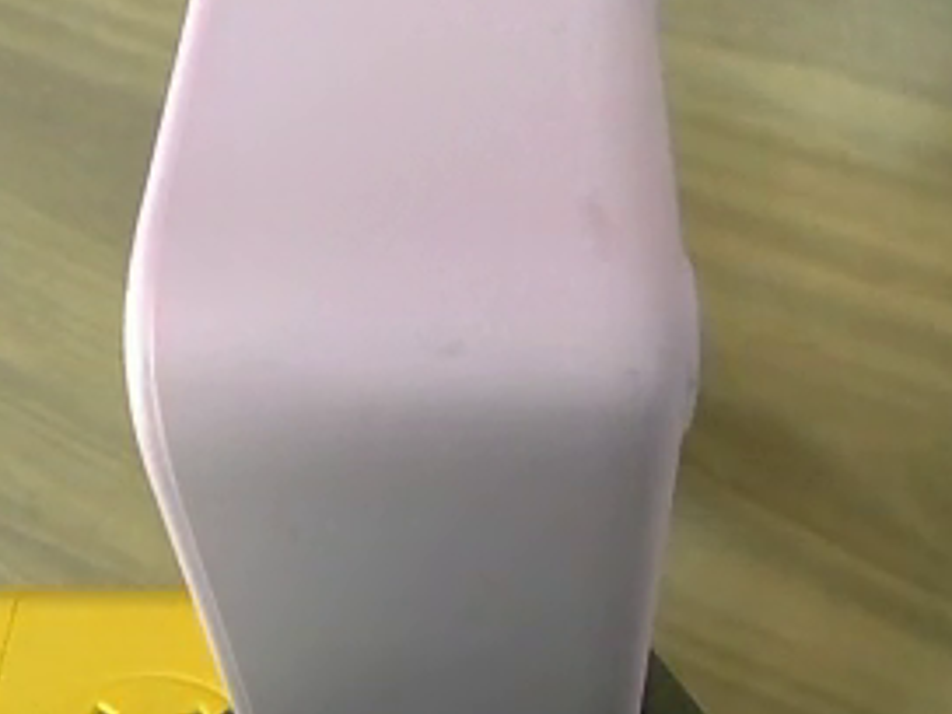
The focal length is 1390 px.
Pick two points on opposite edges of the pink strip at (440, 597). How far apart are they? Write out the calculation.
Real span ~ 2.9 cm
Edges: (193, 592), (651, 603)
Span in the image = sqrt((651 - 193)**2 + (603 - 592)**2) = 458 px
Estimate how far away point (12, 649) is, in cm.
16.4
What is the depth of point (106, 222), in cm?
30.4
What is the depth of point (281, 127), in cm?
7.5
